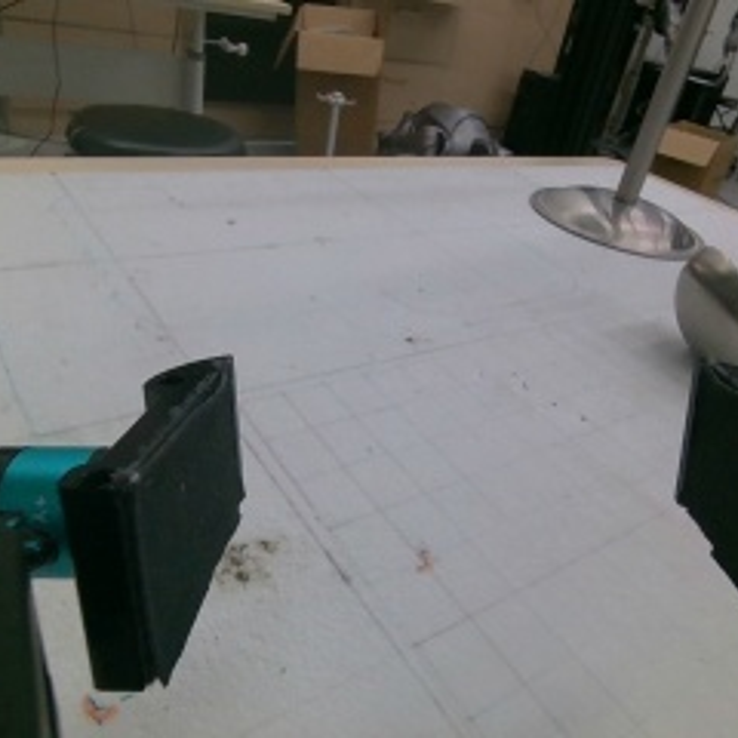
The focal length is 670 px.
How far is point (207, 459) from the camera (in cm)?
8.9
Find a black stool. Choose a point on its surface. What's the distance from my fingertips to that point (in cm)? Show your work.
Where the fingertips would meet: pixel (453, 413), depth ≈ 11.4 cm
Black stool: pixel (109, 130), depth ≈ 118.1 cm
Ahead = object depth - fingertip depth = 118.1 - 11.4 = 106.7 cm
Right of the fingertips ≈ -52.1 cm
Down from the fingertips ≈ -43.1 cm
Distance = √(ahead² + right² + down²) = √(106.7² + (-52.1)² + (-43.1)²) = 126.3 cm
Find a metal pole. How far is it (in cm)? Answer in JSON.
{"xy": [656, 118], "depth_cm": 51.7}
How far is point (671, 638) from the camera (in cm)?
20.4
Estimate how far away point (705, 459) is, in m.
0.097
